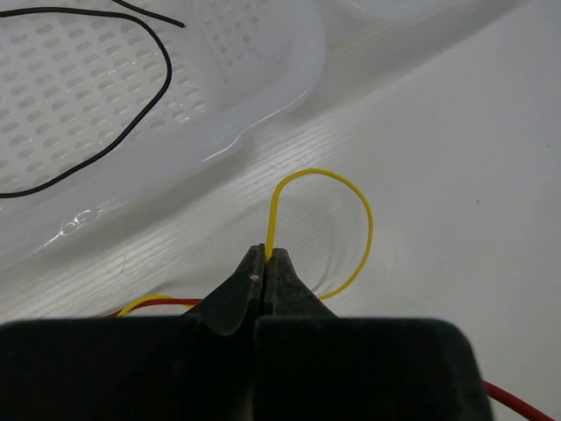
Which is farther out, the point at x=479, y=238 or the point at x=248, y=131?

point at x=479, y=238

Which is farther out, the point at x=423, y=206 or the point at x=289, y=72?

point at x=423, y=206

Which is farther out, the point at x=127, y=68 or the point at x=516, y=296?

point at x=516, y=296

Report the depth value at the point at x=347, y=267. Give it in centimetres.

26.0

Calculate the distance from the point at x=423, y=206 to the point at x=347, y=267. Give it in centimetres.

8.1

